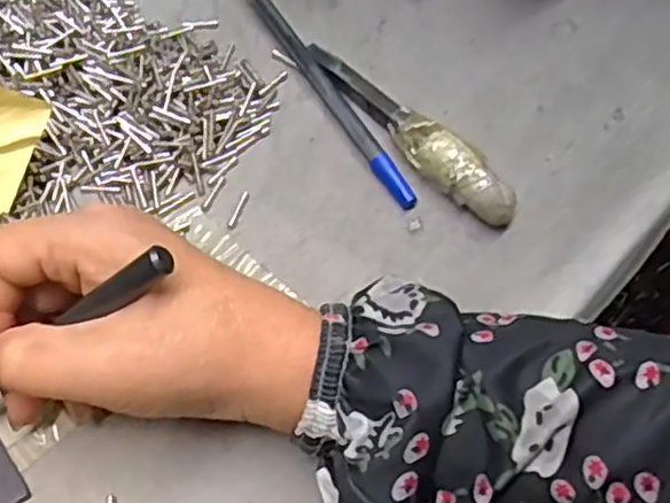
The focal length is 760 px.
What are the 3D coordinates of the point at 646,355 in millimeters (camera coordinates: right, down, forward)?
(89, 30, 232)

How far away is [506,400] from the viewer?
223mm

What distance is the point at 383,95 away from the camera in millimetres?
326

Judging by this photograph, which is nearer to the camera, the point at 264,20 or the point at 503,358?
the point at 503,358

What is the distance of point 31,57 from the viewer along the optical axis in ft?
1.02

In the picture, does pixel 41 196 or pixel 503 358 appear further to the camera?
pixel 41 196

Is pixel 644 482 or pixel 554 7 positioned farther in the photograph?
pixel 554 7

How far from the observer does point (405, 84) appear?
0.34m

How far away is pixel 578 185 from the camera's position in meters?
0.32

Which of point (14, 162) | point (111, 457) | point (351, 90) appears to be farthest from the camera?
point (351, 90)

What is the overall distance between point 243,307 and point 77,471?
0.303 ft

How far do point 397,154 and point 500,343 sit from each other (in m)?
0.11

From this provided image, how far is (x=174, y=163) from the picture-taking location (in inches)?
12.25

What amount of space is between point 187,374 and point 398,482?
0.07 meters

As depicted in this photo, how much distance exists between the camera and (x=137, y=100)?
313 millimetres

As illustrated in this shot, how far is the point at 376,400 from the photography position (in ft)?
0.71

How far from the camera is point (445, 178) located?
0.31m

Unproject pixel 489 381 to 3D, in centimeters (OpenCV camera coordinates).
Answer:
(4.4, 3.8, 22.5)

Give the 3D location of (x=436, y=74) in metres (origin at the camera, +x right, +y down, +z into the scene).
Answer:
(0.043, -0.078, 0.343)

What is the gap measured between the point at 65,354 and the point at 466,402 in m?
0.12

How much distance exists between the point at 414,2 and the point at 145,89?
5.23 inches

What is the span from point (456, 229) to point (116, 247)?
14.3 cm

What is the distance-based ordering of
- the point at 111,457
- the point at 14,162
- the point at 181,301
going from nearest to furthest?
1. the point at 181,301
2. the point at 111,457
3. the point at 14,162
